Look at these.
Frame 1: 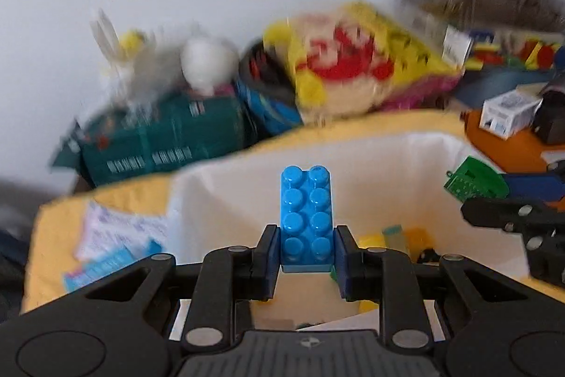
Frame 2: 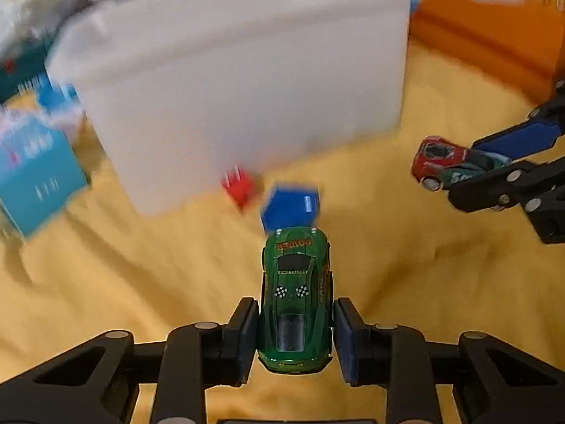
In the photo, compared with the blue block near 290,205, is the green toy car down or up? Down
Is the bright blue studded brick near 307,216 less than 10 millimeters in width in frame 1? No
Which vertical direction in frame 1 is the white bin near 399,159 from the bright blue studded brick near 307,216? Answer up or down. Up
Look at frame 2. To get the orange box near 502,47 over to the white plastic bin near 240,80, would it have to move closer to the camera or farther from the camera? Closer
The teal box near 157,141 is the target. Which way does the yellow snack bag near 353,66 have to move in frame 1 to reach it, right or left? Left
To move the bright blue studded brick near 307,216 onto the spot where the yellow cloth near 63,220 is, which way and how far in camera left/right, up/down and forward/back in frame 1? 310 millimeters to the left, 58 millimeters down, 216 millimeters forward
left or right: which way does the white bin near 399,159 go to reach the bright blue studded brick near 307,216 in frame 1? Left
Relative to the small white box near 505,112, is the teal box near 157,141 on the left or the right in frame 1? Left
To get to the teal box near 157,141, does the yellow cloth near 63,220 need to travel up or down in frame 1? Up
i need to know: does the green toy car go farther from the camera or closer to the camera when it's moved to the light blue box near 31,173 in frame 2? Farther
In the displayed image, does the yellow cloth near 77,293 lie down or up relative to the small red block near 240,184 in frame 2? Down
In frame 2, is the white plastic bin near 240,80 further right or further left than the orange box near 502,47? Left
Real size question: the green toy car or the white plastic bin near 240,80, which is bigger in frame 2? The white plastic bin
